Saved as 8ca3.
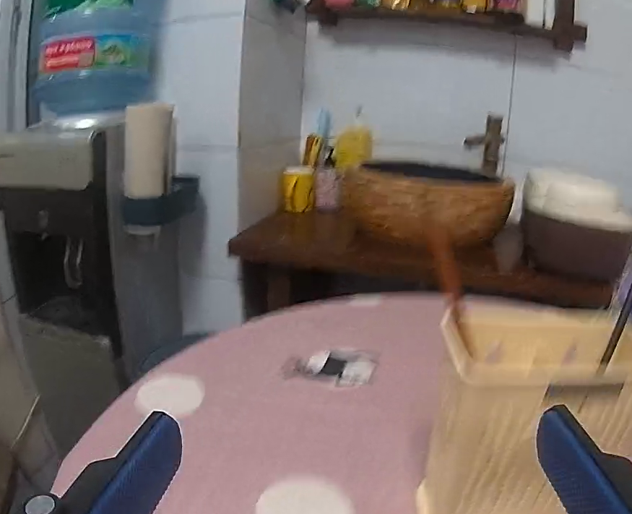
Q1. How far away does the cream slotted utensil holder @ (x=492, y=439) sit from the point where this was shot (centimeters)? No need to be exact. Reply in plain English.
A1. It's about 22 cm away.

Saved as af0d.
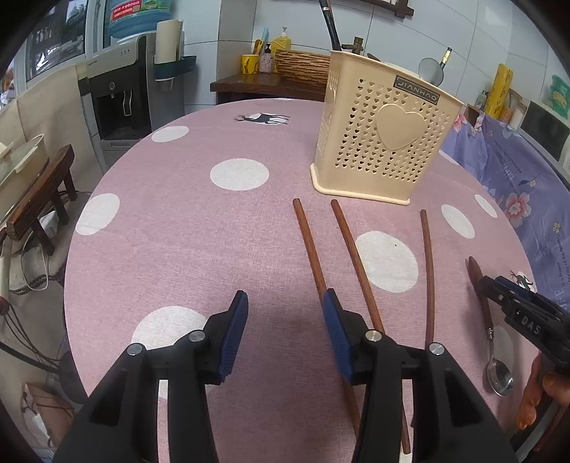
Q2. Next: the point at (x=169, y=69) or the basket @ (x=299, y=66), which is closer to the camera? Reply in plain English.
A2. The point at (x=169, y=69), I think.

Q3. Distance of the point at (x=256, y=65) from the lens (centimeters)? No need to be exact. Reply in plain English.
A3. About 81 cm from the camera.

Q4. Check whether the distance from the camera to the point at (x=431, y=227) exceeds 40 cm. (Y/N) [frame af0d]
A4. N

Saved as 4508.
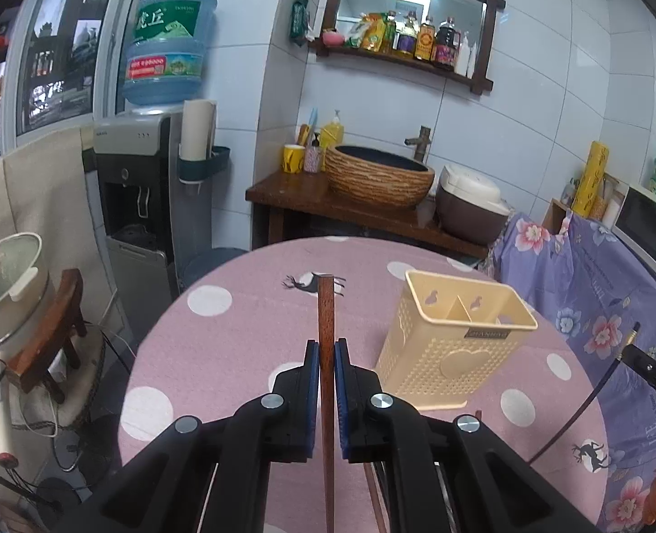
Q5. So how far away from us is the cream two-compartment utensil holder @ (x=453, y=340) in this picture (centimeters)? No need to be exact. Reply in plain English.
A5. 22 cm or so.

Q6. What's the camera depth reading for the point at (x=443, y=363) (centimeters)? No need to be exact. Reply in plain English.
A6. 24 cm or so.

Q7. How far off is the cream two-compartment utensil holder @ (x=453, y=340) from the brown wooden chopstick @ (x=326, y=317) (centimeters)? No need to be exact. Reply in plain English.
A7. Estimated: 16 cm.

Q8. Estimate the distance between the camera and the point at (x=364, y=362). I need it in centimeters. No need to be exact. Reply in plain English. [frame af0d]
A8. Roughly 6 cm.

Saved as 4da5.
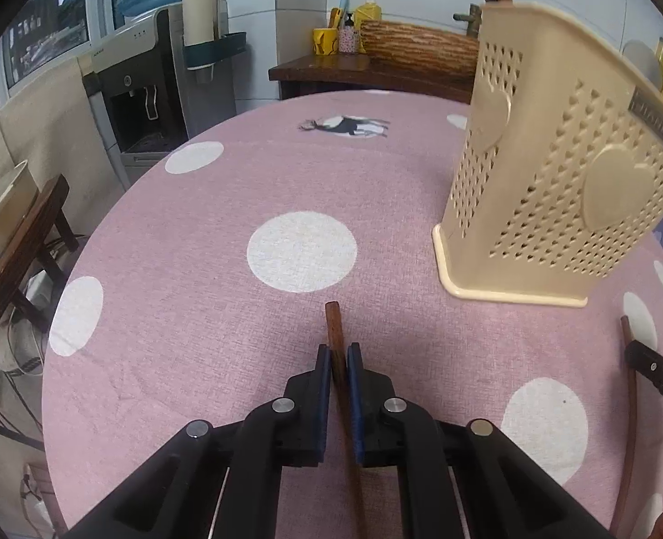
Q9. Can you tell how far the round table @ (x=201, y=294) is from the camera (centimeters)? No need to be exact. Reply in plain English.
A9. Close to 16 cm.

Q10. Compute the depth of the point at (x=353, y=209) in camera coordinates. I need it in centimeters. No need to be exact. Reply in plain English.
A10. About 20 cm.

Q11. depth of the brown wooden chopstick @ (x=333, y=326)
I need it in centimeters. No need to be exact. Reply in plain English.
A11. The camera is 14 cm from the brown wooden chopstick @ (x=333, y=326).

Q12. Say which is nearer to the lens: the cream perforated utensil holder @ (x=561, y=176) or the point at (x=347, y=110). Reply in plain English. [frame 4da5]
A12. The cream perforated utensil holder @ (x=561, y=176) is closer to the camera.

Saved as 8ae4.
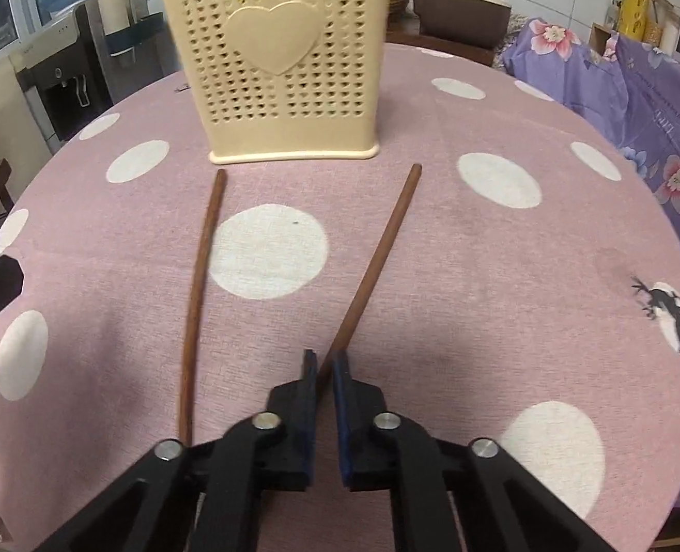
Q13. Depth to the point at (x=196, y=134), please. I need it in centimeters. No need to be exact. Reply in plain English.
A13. It's about 27 cm away.

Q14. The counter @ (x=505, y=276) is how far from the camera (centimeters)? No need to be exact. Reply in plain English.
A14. 17 cm or so.

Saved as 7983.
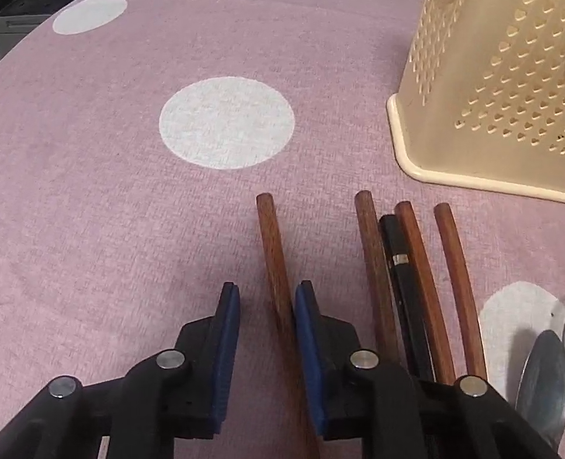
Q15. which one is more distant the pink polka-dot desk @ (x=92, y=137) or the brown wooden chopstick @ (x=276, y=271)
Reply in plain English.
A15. The pink polka-dot desk is farther.

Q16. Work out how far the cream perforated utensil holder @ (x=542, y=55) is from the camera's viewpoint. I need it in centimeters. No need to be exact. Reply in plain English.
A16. Roughly 10 cm from the viewpoint.

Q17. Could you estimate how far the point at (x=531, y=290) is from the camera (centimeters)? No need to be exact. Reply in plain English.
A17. Approximately 14 cm.

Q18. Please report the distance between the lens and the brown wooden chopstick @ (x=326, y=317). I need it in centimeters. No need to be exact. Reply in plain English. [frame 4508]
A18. The brown wooden chopstick @ (x=326, y=317) sits about 12 cm away.

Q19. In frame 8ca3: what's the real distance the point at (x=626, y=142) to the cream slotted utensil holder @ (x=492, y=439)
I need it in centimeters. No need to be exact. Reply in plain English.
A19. Estimated: 122 cm.

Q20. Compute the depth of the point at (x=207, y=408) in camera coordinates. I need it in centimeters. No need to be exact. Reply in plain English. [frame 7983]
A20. Maybe 7 cm.

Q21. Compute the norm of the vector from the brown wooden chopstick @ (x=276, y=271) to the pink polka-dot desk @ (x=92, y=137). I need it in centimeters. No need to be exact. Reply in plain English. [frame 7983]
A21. Around 12 cm, point to point.

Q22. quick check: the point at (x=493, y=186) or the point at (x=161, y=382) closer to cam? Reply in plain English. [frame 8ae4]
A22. The point at (x=161, y=382) is closer to the camera.

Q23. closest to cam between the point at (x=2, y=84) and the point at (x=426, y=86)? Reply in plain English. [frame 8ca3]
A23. The point at (x=2, y=84) is closer to the camera.

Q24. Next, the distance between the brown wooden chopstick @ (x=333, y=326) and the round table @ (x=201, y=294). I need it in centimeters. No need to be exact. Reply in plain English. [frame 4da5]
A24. ~8 cm

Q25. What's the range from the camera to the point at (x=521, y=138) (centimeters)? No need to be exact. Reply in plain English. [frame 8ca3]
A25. Approximately 112 cm.

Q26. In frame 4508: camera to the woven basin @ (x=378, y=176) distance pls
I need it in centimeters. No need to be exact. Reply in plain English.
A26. About 78 cm from the camera.

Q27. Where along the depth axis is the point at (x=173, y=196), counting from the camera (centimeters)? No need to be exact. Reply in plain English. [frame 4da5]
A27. That's 22 cm.

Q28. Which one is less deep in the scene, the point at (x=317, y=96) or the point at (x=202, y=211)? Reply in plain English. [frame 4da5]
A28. The point at (x=202, y=211) is nearer the lens.

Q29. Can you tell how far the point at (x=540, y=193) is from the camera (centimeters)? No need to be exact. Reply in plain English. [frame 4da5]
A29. Its depth is about 9 cm.

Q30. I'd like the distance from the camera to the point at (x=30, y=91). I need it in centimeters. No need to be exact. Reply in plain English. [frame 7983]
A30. 19 cm, roughly.

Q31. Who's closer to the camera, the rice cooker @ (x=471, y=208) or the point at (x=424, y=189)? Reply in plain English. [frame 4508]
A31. the rice cooker @ (x=471, y=208)

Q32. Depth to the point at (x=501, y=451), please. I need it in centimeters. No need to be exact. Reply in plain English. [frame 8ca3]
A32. Somewhere near 23 cm.

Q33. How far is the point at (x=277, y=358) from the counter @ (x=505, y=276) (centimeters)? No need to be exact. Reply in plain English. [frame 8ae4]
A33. About 13 cm apart.

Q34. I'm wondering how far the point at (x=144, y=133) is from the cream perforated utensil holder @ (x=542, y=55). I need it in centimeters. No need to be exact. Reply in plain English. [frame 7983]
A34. Best guess: 19 cm.

